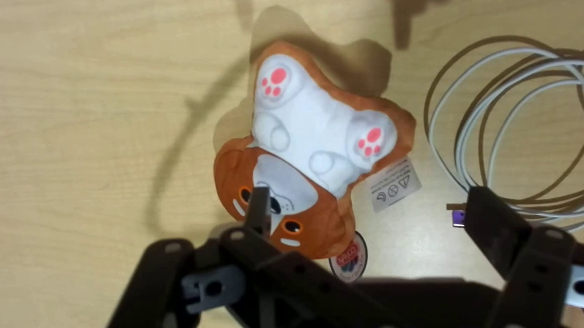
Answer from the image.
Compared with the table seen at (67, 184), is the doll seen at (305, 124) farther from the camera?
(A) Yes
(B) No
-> (B) No
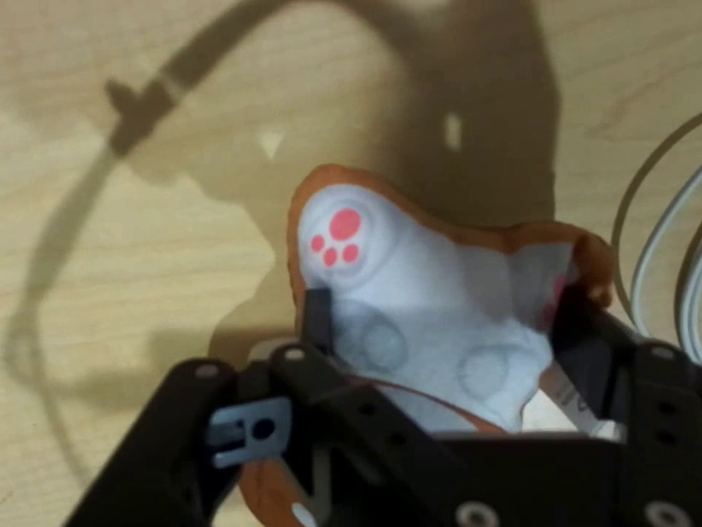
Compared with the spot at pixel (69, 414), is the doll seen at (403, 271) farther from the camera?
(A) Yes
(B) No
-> (B) No
